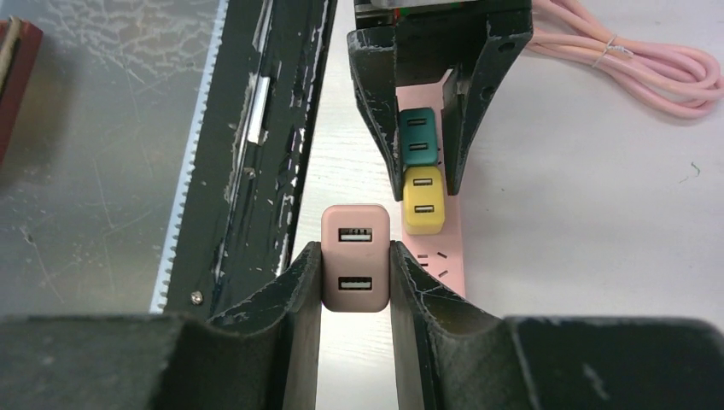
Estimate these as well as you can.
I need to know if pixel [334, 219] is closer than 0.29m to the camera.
Yes
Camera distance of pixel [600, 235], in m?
Around 0.277m
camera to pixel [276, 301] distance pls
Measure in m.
Around 0.086m
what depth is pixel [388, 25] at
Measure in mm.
Around 173mm
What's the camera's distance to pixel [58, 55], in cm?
Around 44.7cm
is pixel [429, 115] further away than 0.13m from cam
Yes
